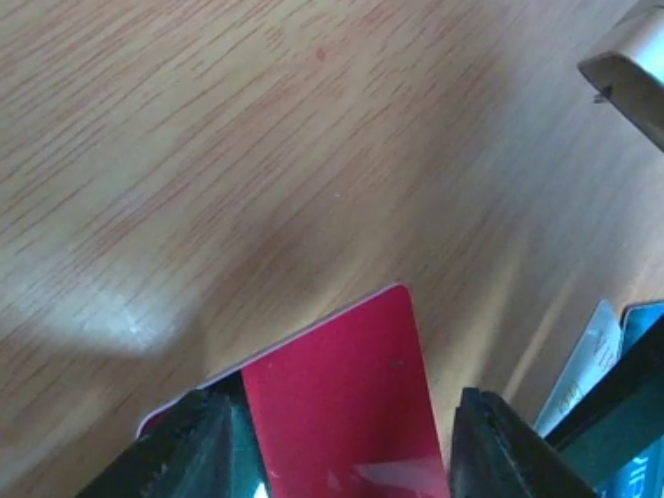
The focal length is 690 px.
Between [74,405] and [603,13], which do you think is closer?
[74,405]

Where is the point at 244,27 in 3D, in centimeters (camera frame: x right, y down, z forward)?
(-1.2, -3.0, 9.1)

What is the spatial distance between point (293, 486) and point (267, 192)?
0.158 ft

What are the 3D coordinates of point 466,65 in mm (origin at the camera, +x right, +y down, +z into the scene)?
(25, -34, 124)

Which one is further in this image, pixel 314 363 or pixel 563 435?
pixel 563 435

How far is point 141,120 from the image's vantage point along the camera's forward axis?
3.31 inches

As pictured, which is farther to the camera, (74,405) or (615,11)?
(615,11)

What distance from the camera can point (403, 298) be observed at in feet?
0.410

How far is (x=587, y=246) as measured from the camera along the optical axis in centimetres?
17.0

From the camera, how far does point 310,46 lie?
9.9 centimetres

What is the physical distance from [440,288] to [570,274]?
5.0 cm

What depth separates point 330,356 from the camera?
114 mm

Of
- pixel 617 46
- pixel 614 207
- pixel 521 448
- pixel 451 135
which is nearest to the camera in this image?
pixel 521 448

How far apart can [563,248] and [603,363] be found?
45 millimetres

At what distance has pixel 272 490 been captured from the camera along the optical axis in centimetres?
11.0

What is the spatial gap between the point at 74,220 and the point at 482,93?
80 millimetres

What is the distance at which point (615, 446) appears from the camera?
0.139 m

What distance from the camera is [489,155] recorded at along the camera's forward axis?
134 millimetres

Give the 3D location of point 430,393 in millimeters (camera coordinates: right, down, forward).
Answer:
(19, 28, 137)

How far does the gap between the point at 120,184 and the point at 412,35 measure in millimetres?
56

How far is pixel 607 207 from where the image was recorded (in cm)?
17.3

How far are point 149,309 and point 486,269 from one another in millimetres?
75

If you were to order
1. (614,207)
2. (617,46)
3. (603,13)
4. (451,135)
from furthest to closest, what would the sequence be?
(614,207) > (603,13) > (451,135) > (617,46)
